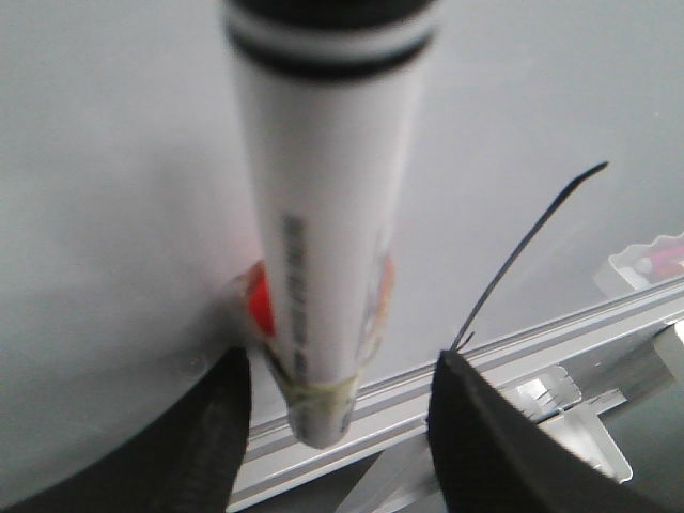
[INFO] the spot at pixel <16, 464> depth from viewpoint: 116 millimetres
[INFO] the spot at pixel <224, 233> distance from lens: 88 millimetres
[INFO] foreground pick, the spot at pixel <189, 485> vs the spot at pixel <239, 112>: the spot at pixel <239, 112>
[INFO] camera depth of the spot at pixel <66, 328>: 89 millimetres
[INFO] the spot at pixel <373, 358> distance from viewpoint: 173 millimetres
